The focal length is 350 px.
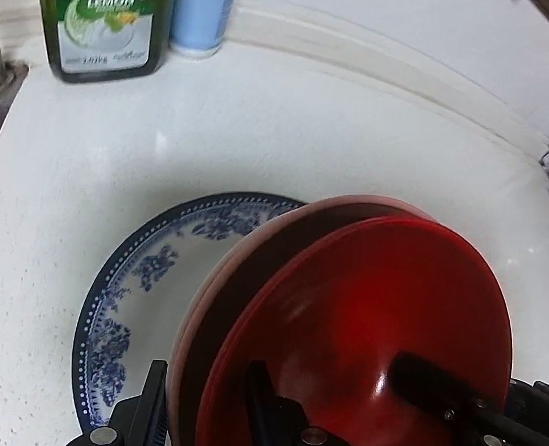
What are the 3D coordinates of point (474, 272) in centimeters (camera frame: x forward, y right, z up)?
(11.6, 7.6, -1.5)

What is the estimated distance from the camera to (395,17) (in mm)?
365

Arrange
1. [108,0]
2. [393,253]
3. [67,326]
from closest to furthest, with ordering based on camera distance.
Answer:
[393,253] → [67,326] → [108,0]

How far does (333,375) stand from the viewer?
13.9cm

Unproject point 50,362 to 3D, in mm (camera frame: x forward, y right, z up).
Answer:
(155, -124, -75)

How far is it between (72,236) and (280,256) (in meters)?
0.162

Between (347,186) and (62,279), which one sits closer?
(62,279)

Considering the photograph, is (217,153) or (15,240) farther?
(217,153)

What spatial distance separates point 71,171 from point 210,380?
0.679 ft

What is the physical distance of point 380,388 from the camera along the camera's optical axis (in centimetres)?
14.1

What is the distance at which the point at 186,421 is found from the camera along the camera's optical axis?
0.080 metres

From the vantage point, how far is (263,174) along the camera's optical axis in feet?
0.896

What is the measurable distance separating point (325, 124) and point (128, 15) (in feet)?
0.670

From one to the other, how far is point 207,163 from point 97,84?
0.133 meters

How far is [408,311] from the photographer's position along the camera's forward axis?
0.137 meters

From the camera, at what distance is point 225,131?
284mm

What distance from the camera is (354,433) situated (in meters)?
0.133

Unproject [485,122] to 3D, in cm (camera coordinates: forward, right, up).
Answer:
(51.0, 37.0, 18.5)

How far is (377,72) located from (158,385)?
0.452 metres

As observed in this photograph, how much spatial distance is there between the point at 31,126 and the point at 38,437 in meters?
0.233

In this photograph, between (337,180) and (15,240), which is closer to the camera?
(15,240)

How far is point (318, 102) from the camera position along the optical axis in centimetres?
35.1

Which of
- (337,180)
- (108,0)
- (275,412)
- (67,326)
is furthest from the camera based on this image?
(337,180)
